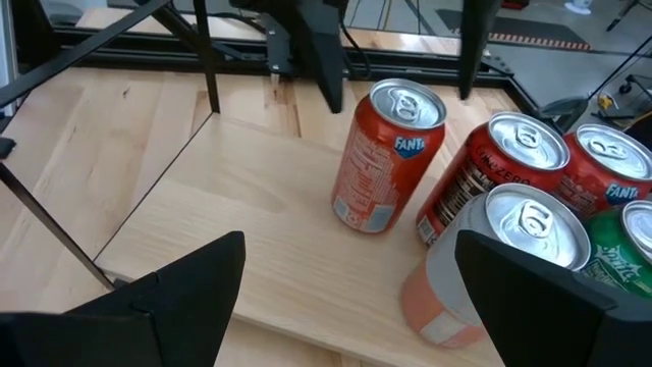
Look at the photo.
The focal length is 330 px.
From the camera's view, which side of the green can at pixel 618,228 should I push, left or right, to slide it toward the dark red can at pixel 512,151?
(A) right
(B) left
A
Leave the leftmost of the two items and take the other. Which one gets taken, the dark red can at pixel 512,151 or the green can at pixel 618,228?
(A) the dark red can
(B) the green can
B
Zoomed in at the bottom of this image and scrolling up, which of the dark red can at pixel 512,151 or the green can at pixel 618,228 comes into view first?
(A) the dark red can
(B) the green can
B
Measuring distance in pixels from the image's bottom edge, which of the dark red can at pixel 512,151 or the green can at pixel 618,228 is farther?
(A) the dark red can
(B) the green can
A
